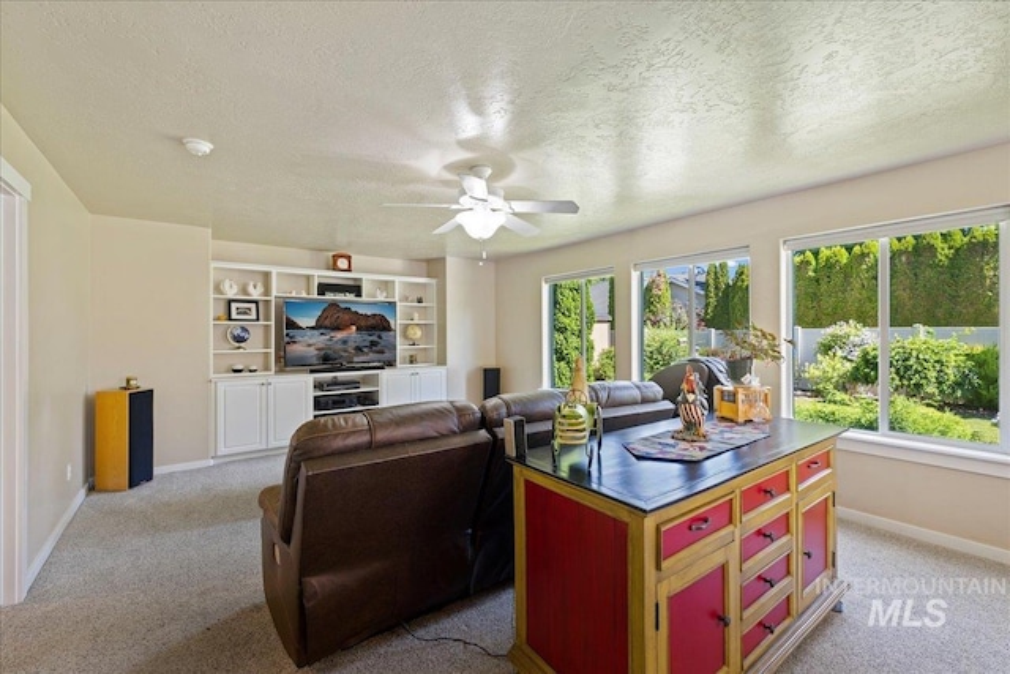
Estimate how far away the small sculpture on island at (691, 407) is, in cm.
205.7
